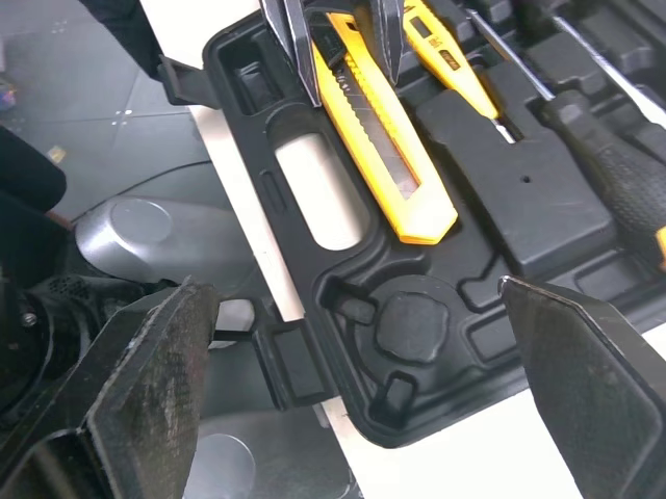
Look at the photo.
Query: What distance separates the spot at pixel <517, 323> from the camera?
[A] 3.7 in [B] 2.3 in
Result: A
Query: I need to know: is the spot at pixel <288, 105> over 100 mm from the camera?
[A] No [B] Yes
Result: B
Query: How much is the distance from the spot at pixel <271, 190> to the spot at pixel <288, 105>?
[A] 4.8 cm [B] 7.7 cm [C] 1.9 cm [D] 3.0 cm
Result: A
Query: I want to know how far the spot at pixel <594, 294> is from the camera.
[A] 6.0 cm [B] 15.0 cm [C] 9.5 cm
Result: B
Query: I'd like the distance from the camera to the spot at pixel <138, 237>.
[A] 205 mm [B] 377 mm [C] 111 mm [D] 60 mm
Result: B
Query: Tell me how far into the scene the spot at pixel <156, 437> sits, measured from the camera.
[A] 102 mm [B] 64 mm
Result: B
